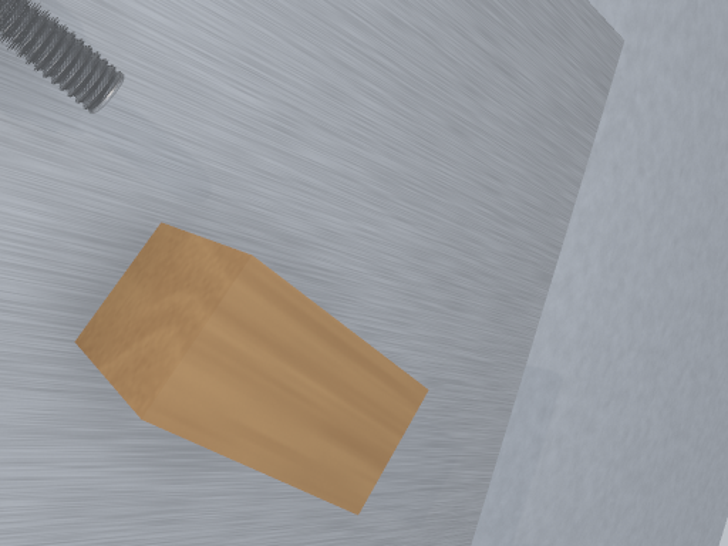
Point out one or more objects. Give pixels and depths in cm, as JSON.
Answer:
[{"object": "block", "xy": [250, 368], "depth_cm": 16.6}]

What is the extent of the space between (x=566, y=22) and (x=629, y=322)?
6.908 feet

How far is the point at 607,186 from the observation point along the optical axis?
192.5 centimetres

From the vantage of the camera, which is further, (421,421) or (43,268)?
(421,421)

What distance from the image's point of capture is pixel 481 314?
341 millimetres

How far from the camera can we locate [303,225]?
0.251m

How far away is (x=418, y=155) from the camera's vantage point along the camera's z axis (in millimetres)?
285

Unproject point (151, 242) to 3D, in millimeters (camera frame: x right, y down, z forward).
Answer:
(-76, -11, 208)

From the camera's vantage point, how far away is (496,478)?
1852mm

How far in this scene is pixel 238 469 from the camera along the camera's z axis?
0.255 meters

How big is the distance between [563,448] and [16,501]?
2139 mm

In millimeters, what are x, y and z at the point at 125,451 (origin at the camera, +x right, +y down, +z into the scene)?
(-91, 68, 221)

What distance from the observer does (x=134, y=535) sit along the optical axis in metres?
0.230

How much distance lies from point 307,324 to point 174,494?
0.114 m

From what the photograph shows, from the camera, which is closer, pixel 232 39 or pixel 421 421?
pixel 232 39

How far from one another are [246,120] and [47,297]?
96 millimetres

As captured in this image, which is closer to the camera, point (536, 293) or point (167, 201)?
point (167, 201)

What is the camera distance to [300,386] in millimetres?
179
